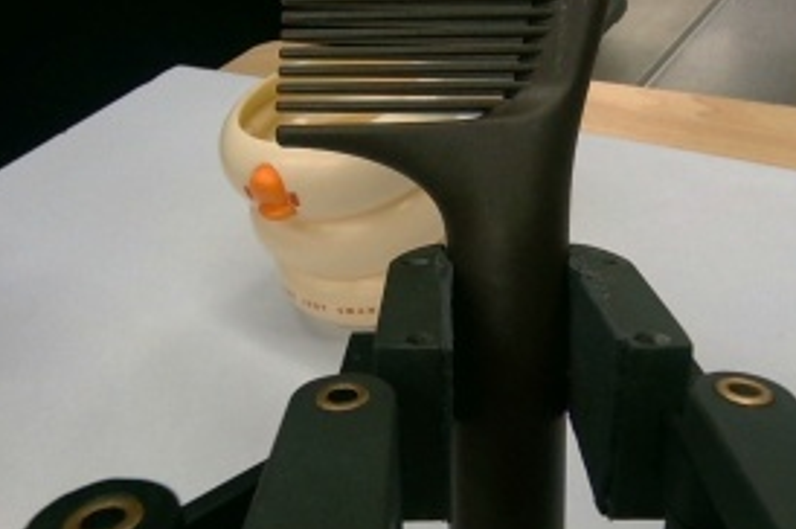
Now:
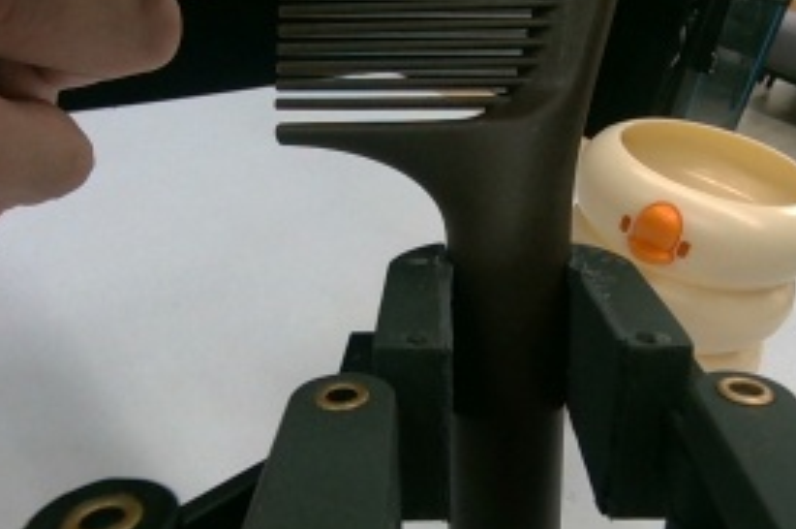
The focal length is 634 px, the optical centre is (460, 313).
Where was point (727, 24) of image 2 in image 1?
out of view
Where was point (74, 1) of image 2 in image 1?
out of view
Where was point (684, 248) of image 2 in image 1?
[293, 198]
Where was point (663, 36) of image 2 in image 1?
out of view
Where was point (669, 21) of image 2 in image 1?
out of view
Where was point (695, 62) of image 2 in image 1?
out of view
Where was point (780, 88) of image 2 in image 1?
out of view
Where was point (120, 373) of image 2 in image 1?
out of view
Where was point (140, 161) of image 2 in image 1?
out of view
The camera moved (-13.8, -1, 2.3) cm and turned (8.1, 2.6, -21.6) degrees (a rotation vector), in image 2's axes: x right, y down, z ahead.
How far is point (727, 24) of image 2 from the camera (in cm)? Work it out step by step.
Match in image 1: out of view, so can't triangulate
Estimated depth: about 142.0 cm
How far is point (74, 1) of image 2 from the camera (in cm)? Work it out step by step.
Match in image 1: out of view, so can't triangulate
Estimated depth: about 10.8 cm
